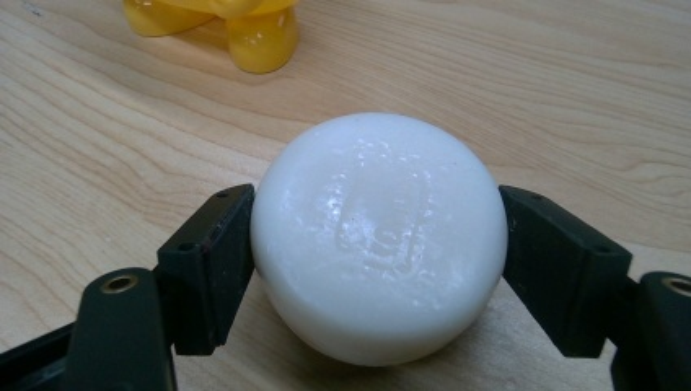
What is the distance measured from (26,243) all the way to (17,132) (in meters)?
0.054

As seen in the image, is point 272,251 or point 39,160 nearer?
point 272,251

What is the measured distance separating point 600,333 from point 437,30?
0.158 m

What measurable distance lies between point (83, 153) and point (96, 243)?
41mm

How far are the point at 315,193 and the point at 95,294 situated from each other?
0.143ft

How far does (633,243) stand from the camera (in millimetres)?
122

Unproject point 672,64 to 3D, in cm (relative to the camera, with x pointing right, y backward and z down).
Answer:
(15.9, -17.2, -6.4)

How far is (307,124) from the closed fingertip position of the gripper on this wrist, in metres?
0.054

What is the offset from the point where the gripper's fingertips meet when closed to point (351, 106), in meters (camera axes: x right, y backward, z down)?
(-0.006, -0.039, -0.044)

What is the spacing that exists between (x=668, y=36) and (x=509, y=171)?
5.37 inches

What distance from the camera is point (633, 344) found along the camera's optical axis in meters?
0.062

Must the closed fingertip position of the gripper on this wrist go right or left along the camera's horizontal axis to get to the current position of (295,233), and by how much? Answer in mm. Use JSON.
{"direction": "left", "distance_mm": 19}

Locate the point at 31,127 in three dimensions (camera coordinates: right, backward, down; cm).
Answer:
(-12.6, -14.2, -2.7)

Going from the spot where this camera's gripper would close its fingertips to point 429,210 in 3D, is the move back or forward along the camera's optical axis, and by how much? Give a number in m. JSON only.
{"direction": "back", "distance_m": 0.037}

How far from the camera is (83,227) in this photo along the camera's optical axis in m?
0.120

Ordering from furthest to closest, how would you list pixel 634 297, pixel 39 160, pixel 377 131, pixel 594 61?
pixel 594 61 → pixel 39 160 → pixel 377 131 → pixel 634 297

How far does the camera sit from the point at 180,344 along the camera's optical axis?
0.068 meters

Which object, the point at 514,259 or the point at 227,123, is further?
the point at 227,123

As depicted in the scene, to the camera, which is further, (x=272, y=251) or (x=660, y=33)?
(x=660, y=33)

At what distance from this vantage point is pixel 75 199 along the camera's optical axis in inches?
4.95

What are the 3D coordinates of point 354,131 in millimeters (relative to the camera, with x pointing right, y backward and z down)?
(2, -85, -15)

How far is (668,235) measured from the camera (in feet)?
0.406

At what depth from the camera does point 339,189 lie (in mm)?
77

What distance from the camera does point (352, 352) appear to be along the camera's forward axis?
7.0 cm

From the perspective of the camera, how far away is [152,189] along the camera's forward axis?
0.422ft

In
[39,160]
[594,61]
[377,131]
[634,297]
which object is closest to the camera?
[634,297]

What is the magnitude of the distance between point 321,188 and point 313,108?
0.082m
